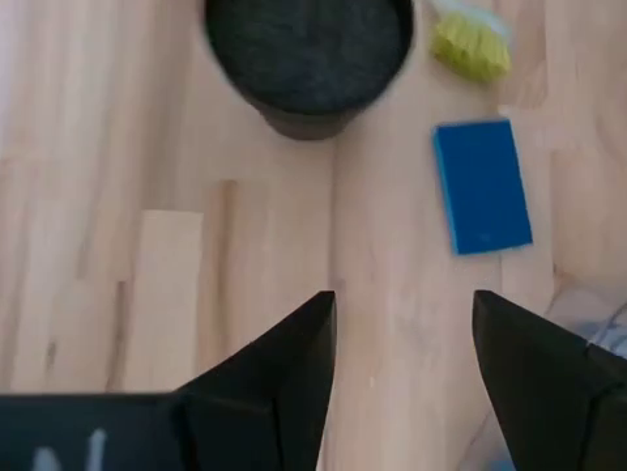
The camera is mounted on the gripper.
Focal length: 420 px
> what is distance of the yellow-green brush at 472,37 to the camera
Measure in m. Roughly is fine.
around 0.33 metres
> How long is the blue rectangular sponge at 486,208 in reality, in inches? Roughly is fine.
around 4 inches
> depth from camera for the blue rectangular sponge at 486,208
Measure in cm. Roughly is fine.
around 33 centimetres
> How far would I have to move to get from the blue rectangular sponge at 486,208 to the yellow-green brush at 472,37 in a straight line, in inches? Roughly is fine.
around 5 inches
